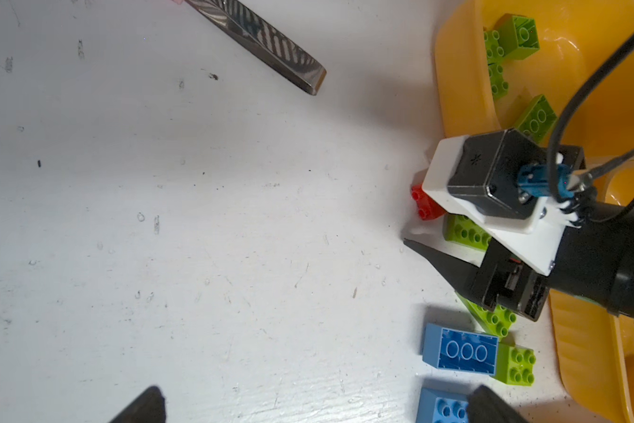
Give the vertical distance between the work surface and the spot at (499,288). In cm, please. Its height is 8.8 cm.
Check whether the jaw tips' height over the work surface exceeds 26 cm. No.
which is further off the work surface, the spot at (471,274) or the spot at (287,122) The spot at (471,274) is higher.
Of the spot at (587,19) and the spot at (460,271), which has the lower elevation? The spot at (587,19) is lower.
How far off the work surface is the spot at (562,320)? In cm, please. It's 1.6 cm up.
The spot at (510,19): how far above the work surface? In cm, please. Its height is 2.4 cm.
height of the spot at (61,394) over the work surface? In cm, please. It's 0.0 cm up.
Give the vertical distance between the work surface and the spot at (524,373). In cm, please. Its height is 1.9 cm.
